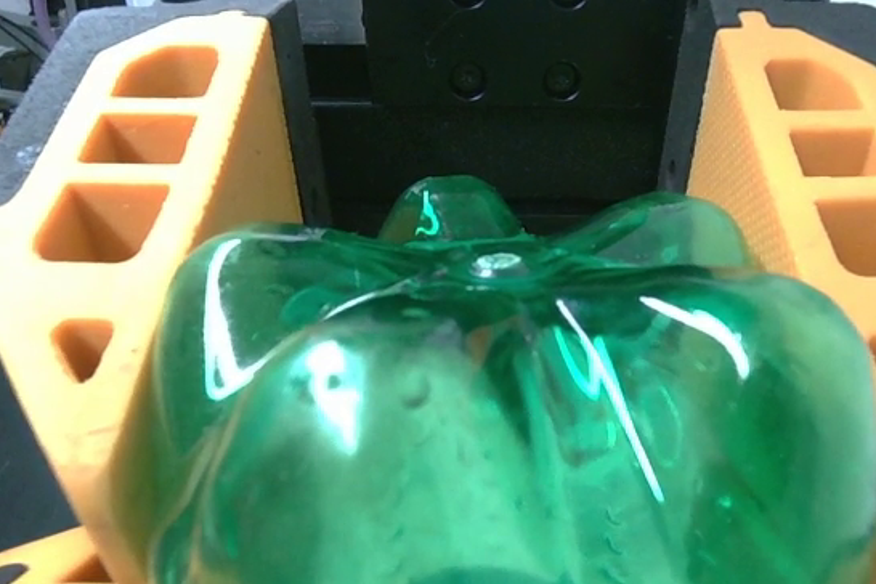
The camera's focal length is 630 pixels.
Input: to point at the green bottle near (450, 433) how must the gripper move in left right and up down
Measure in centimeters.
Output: Left 0.5 cm and up 3.6 cm.
